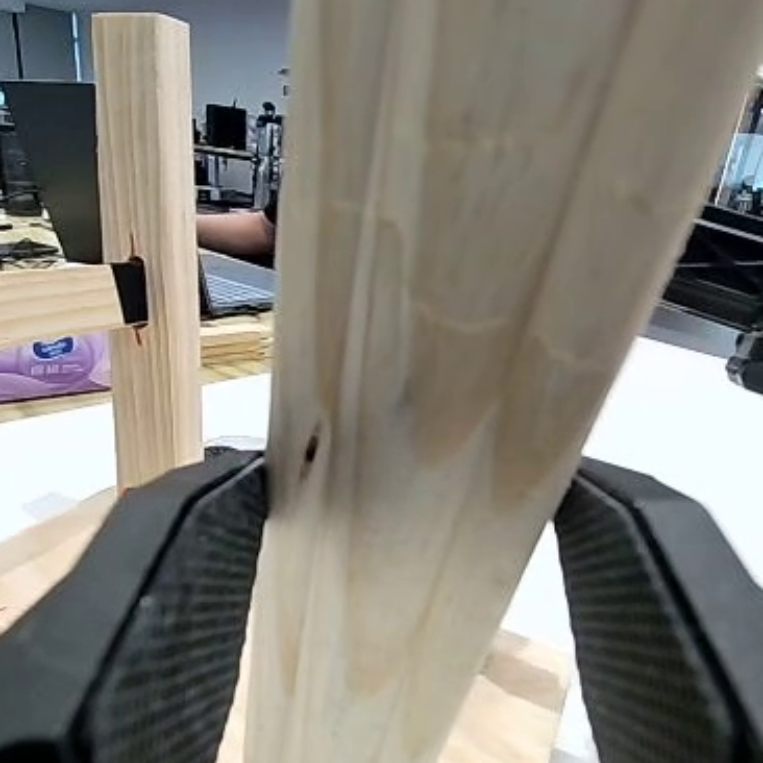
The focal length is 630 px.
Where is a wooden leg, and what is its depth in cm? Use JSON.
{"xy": [144, 61], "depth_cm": 20.8}
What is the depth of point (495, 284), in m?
0.071
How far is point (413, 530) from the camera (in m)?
0.090
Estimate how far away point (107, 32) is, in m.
0.210
